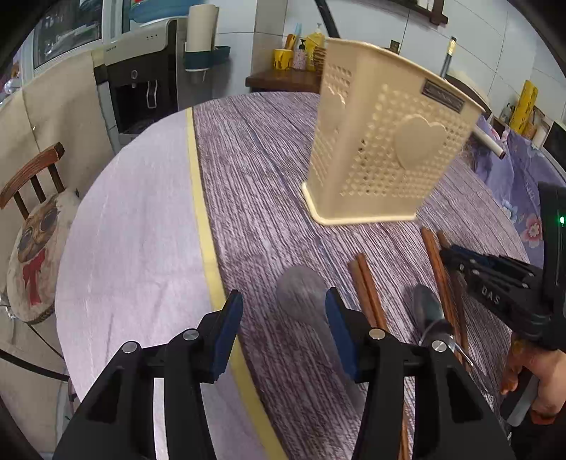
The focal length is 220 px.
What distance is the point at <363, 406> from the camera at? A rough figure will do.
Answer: About 4 inches
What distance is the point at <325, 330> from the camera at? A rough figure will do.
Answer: About 5 inches
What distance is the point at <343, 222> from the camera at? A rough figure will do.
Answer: About 8 inches
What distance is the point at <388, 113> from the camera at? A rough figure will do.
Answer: About 4 inches
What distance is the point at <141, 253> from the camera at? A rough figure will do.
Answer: About 6 inches
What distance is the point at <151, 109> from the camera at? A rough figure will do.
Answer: About 21 inches
